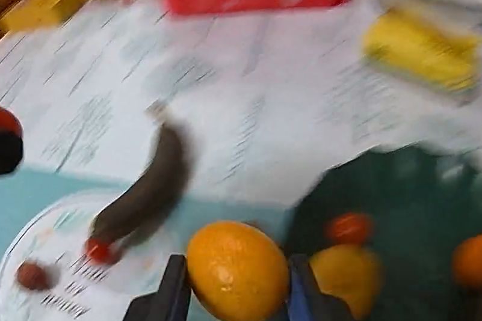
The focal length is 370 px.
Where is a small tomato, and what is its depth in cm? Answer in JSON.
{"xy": [349, 228], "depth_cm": 26.4}
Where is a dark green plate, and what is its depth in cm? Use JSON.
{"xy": [428, 177], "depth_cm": 29.3}
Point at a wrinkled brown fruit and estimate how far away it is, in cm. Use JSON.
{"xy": [35, 274], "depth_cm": 28.3}
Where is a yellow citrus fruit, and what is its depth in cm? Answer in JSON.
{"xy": [347, 274], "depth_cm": 21.8}
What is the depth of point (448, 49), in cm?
33.9
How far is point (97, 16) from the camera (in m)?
0.628
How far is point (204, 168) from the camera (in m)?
0.358
